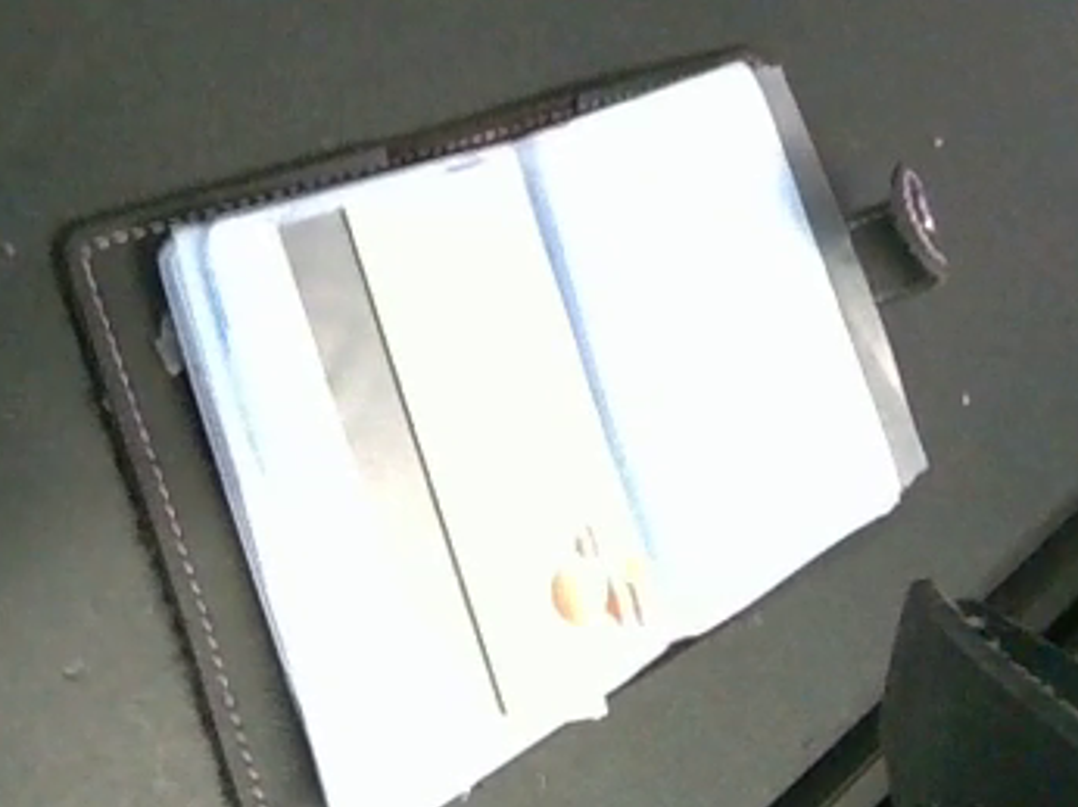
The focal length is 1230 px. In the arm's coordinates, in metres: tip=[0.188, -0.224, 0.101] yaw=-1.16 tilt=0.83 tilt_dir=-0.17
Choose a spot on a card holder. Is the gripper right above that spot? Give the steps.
Card holder: pixel (266, 743)
Going straight down, the gripper lands at: (75, 591)
Gap right in the image ≈ 0.030 m
Gap up in the image ≈ -0.023 m
Image right, in the arm's axes = (cos(yaw), sin(yaw)) = (cos(-1.16), sin(-1.16)) = (0.399, -0.917)
Image up, in the arm's axes = (-sin(yaw), cos(yaw)) = (0.917, 0.399)
Move = gap right × image right + gap up × image up = 0.030 × (0.399, -0.917) + (-0.023) × (0.917, 0.399) = (-0.009, -0.037) m
New position = tip + move = (0.188, -0.224) + (-0.009, -0.037) = (0.179, -0.261) m
Distance to move = √((-0.009)² + (-0.037)²) = 0.038 m
Lined up (within 0.02 m)? 0.038 ≥ 0.02, so no
